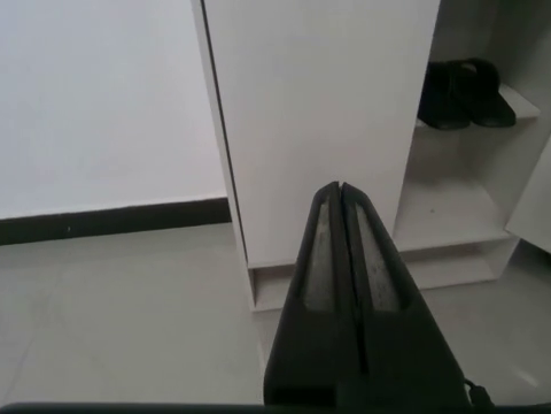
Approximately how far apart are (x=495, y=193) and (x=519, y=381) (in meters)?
0.355

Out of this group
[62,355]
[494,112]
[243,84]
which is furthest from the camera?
[62,355]

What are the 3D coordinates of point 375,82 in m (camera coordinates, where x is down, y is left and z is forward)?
(-0.148, -0.119, 0.436)

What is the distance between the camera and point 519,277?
767mm

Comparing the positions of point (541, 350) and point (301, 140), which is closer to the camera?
point (301, 140)

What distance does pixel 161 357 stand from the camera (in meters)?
0.716

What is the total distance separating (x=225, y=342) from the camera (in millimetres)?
724

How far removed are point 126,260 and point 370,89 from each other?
678 millimetres

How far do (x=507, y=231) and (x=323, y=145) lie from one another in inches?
17.27

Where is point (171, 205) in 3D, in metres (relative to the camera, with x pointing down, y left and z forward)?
(-0.004, 0.240, 0.897)

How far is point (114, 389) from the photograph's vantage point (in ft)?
2.259

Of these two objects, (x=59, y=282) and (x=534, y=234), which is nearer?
(x=534, y=234)

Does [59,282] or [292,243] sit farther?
[59,282]

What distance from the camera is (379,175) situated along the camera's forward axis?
1.742 ft

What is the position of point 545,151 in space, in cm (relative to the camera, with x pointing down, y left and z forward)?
(-8.9, -43.1, 55.6)

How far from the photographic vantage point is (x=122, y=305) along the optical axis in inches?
31.44

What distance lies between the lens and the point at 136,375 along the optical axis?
0.701 meters

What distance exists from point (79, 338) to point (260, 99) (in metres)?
0.616

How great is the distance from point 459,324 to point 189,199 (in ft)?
2.108

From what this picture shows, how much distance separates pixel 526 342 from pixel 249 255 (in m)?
0.549

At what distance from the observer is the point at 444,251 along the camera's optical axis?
0.797m

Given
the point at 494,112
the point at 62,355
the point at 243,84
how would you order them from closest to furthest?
the point at 243,84 → the point at 494,112 → the point at 62,355

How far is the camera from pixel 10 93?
2.353 feet
